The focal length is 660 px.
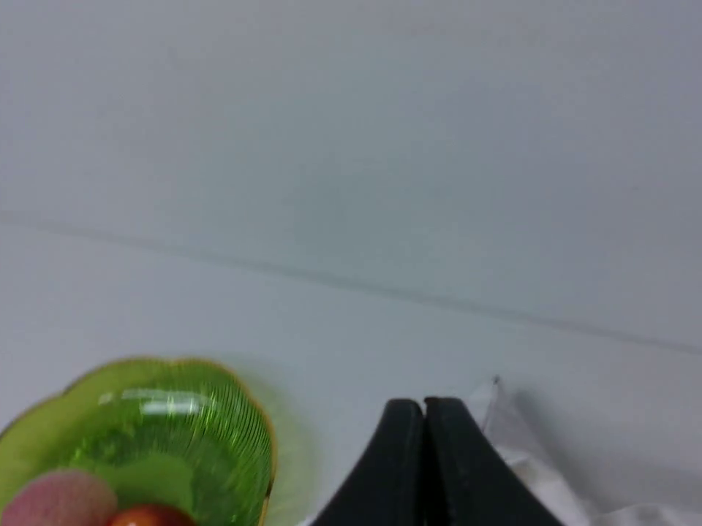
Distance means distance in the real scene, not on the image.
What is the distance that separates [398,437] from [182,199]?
1.800ft

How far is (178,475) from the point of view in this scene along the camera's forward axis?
1.644 ft

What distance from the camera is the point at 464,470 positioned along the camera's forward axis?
8.1cm

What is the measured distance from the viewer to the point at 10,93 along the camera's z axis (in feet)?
1.841

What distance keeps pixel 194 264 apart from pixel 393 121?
0.278m

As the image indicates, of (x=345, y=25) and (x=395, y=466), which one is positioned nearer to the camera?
(x=395, y=466)

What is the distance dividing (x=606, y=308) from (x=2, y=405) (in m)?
0.512

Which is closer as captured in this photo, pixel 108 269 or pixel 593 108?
pixel 593 108

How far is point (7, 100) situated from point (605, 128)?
1.559ft

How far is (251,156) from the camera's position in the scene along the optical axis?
21.20 inches

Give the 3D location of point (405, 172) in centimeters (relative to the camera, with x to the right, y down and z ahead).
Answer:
(4.2, -7.0, 50.4)

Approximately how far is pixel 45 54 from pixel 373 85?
0.255 m

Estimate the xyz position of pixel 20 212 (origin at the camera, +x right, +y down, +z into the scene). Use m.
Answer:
(-0.337, -0.052, 0.701)

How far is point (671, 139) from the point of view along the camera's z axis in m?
0.415

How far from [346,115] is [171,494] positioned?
0.992 ft

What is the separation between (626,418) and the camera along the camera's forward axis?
107 millimetres

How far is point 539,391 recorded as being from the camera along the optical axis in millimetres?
547

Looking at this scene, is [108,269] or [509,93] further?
[108,269]

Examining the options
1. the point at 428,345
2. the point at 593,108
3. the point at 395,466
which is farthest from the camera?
the point at 428,345

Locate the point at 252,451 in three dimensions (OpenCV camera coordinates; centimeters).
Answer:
(-7.4, 14.2, 50.4)

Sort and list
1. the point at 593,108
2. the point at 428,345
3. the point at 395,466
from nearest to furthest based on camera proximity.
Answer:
the point at 395,466 → the point at 593,108 → the point at 428,345

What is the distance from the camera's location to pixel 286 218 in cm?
58.9

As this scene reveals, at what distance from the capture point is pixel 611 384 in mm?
549
